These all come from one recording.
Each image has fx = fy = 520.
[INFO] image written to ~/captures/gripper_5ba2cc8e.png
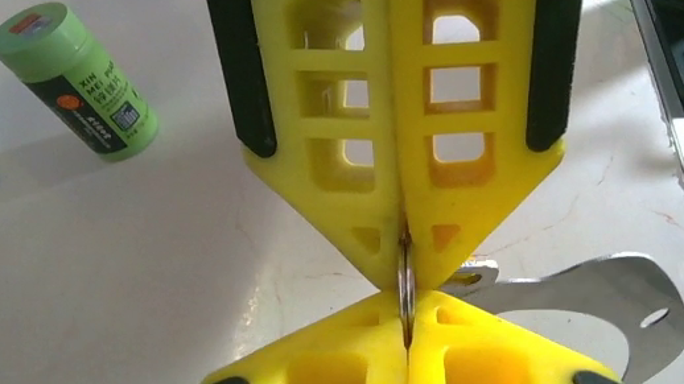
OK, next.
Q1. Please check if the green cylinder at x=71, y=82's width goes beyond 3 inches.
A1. no

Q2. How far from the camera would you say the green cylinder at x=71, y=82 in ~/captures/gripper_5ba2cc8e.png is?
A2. 12.7 inches

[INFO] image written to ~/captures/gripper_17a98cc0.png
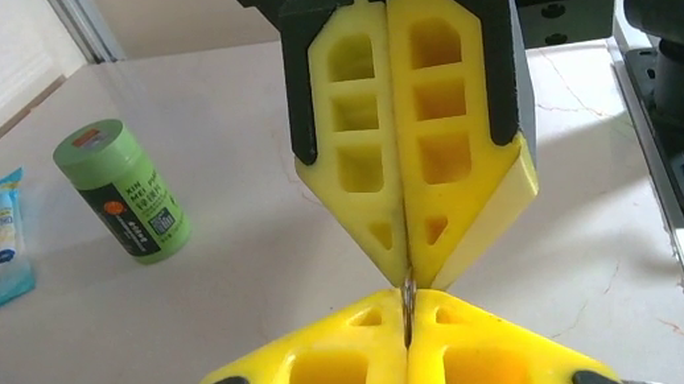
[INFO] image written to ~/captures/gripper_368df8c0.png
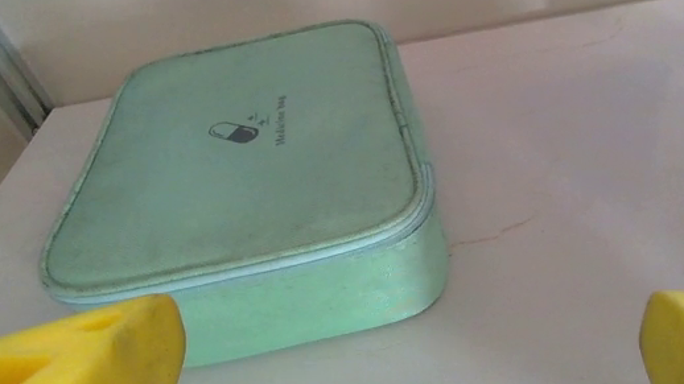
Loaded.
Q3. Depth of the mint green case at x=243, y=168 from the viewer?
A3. 13.0 inches

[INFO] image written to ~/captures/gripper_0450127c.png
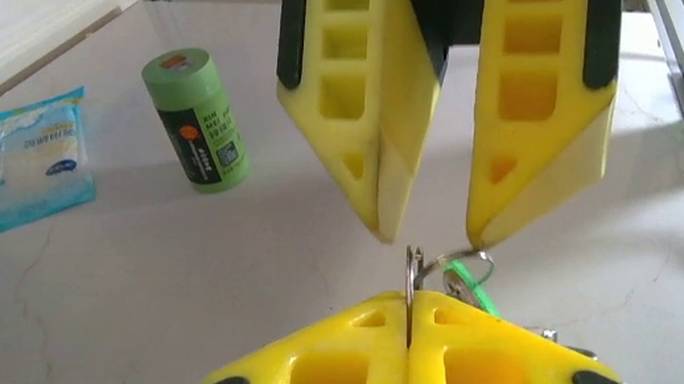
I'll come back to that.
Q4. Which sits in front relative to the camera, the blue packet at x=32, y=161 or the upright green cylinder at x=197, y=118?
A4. the upright green cylinder

